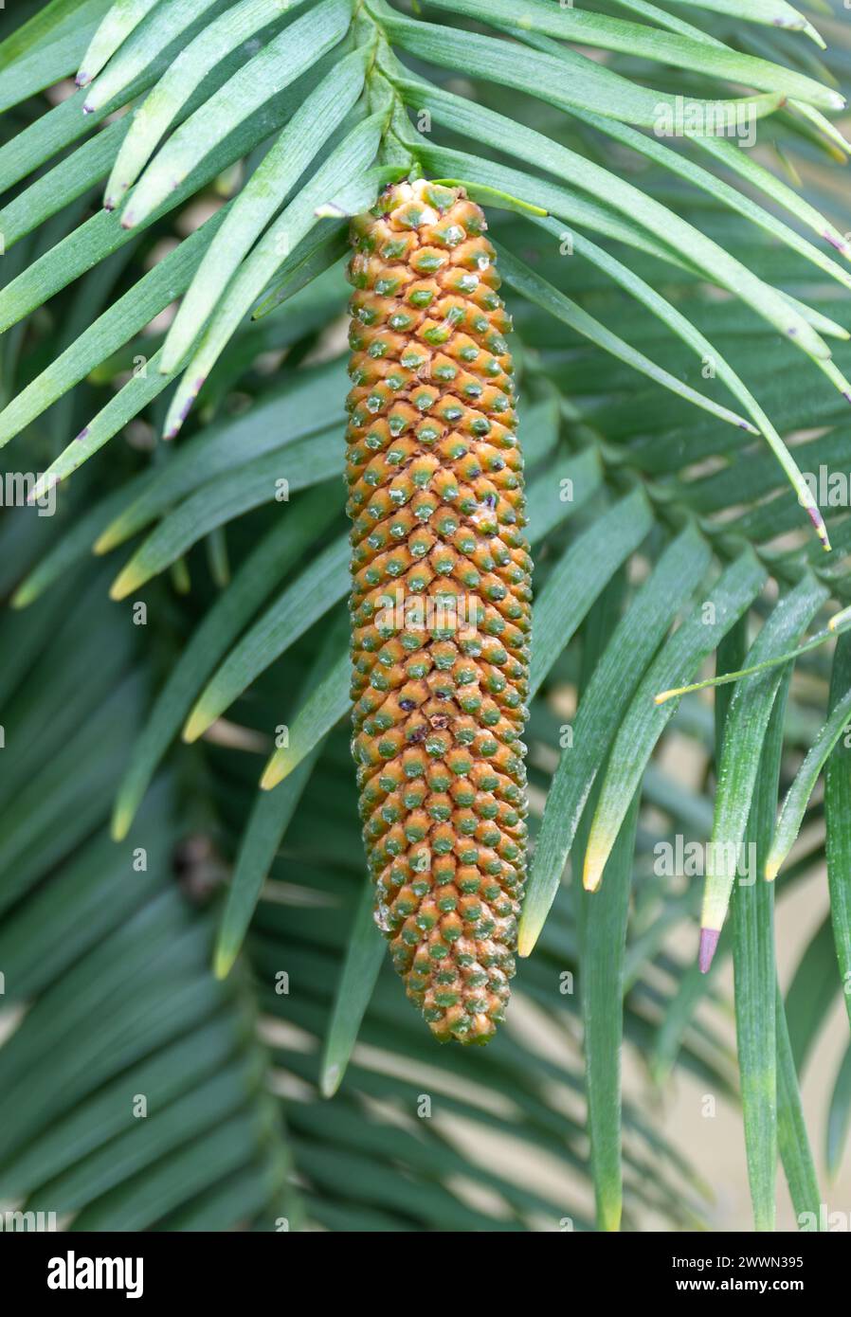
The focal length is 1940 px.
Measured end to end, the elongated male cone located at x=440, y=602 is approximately 9.2 cm.
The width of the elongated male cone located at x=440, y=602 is 1.8 cm.
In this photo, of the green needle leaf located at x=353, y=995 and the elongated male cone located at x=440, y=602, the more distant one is the green needle leaf.
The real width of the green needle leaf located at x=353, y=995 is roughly 0.5 cm.
